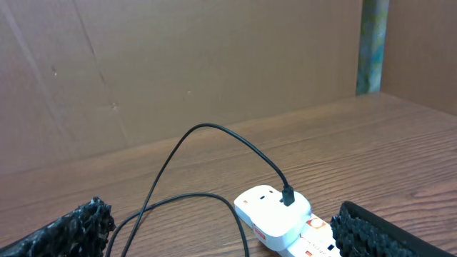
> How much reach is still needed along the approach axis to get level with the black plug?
13.7 cm
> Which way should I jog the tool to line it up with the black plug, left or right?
right
